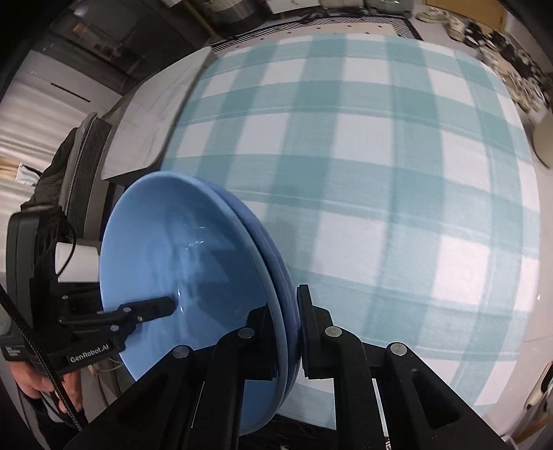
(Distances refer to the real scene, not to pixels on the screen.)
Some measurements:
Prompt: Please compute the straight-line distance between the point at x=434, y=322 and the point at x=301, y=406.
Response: 208 mm

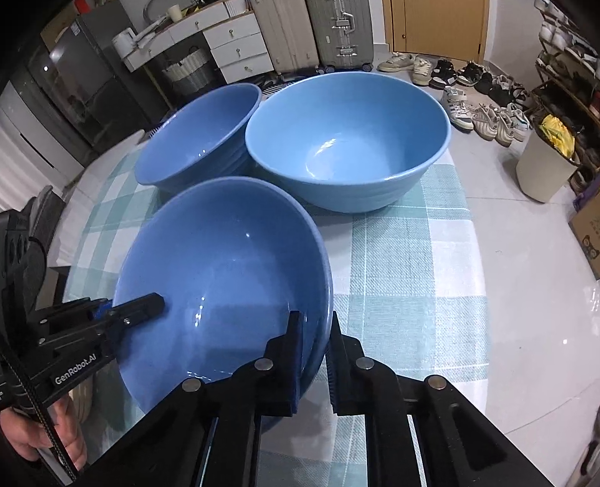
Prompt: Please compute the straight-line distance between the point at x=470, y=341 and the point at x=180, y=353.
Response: 241 mm

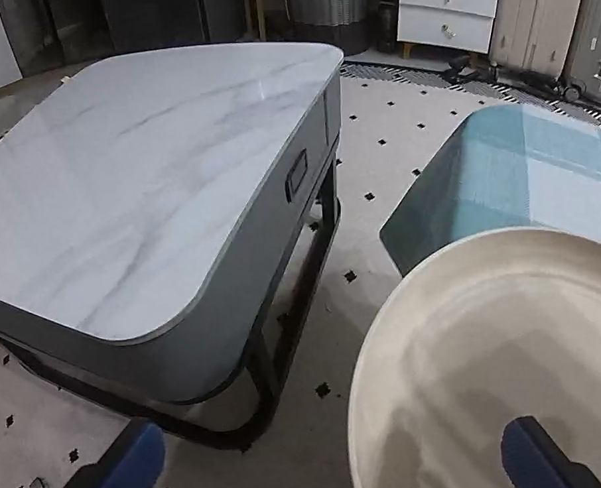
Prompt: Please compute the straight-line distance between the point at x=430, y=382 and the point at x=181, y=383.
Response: 272 mm

